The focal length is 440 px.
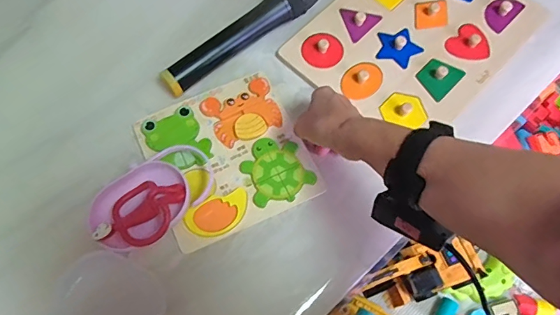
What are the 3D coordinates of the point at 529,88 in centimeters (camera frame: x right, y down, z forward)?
(31.9, -8.7, 57.6)

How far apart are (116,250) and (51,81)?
25.3cm

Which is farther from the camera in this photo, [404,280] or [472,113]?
[404,280]

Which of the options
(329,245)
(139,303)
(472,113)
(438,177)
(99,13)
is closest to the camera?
(438,177)

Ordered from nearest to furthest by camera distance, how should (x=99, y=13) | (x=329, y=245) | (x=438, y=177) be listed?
(x=438, y=177) < (x=329, y=245) < (x=99, y=13)

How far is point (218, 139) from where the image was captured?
1.710ft

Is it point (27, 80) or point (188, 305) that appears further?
point (27, 80)

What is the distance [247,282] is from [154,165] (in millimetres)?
162

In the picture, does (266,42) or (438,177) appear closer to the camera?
(438,177)

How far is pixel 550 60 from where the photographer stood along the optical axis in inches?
23.64

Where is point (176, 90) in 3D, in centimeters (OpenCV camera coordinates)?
(-12.4, -8.0, 52.7)

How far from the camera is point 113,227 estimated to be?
1.477ft

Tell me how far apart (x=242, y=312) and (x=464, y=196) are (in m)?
0.27

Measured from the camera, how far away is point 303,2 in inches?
22.33

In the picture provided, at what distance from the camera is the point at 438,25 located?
58.5cm

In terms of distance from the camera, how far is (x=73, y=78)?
1.855 feet

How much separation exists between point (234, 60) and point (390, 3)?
221 mm

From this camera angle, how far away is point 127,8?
0.61 m

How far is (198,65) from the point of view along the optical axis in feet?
1.82

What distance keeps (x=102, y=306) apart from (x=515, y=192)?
38.5cm

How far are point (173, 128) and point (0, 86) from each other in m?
0.24

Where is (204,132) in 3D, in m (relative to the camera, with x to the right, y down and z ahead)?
(-0.090, -0.029, 0.521)

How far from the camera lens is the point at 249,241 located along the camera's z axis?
48.1 centimetres
